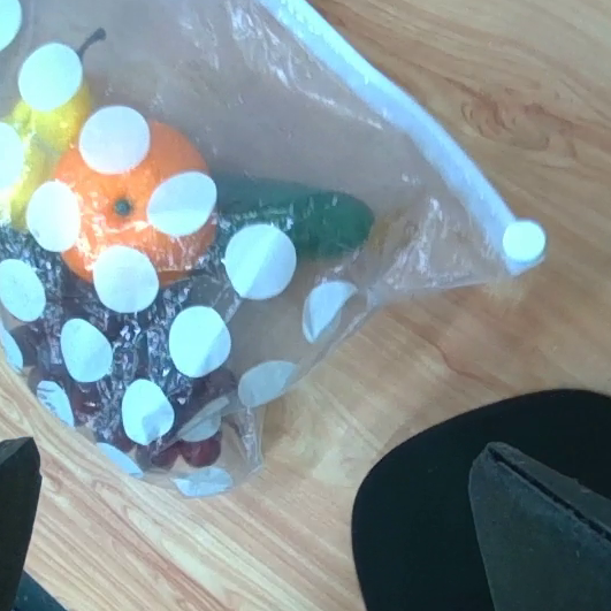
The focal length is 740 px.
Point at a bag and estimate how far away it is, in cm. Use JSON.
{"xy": [213, 191], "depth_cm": 29.5}
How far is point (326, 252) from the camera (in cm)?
30.8
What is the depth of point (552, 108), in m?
0.36
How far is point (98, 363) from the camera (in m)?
0.32
